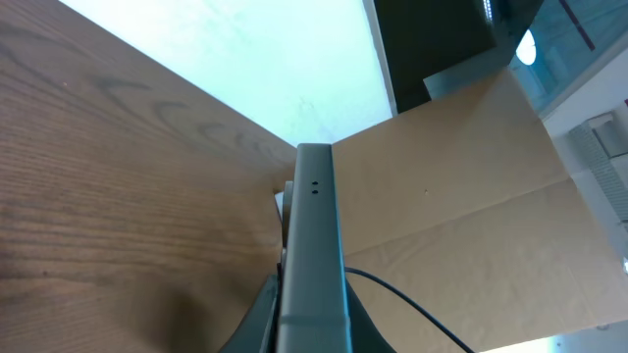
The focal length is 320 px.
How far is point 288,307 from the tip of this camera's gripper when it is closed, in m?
0.03

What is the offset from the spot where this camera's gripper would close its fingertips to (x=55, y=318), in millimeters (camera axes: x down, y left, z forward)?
(84, 216, 167)

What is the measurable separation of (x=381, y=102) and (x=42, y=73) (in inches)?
33.87

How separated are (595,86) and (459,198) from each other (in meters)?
1.83

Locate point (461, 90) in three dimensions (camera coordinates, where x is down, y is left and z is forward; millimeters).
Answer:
(-297, -499, 1089)

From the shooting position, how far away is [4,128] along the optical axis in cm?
28.1

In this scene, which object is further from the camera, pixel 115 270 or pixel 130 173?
pixel 130 173

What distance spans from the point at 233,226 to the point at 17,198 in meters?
0.33

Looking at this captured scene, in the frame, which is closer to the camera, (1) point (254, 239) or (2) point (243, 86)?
(1) point (254, 239)

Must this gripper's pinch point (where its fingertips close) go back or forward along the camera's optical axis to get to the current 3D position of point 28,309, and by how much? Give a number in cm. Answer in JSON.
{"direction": "forward", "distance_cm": 15.3}

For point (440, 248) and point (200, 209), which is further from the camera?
point (440, 248)

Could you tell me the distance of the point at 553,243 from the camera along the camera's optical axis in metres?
0.94

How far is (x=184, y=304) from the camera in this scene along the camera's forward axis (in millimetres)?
397

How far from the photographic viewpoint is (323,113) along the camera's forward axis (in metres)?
0.96

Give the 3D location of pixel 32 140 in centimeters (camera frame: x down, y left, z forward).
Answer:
(-3.5, 26.9, 29.9)

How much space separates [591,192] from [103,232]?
3.84 metres

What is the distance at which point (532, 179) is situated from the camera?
0.98 m

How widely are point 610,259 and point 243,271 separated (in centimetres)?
102.5

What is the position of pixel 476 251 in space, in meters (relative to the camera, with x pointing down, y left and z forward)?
(0.237, -0.511, 1.012)

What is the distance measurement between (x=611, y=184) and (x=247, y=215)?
11.977 ft

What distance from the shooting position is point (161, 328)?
1.155 ft

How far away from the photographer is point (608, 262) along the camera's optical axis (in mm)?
898

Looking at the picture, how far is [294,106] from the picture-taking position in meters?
0.86

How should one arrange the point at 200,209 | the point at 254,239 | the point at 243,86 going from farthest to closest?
the point at 243,86 > the point at 254,239 > the point at 200,209

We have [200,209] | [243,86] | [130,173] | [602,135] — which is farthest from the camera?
[602,135]

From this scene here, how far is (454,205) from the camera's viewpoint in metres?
1.05

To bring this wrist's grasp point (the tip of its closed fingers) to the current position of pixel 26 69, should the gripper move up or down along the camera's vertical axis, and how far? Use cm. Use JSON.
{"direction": "up", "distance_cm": 14.4}
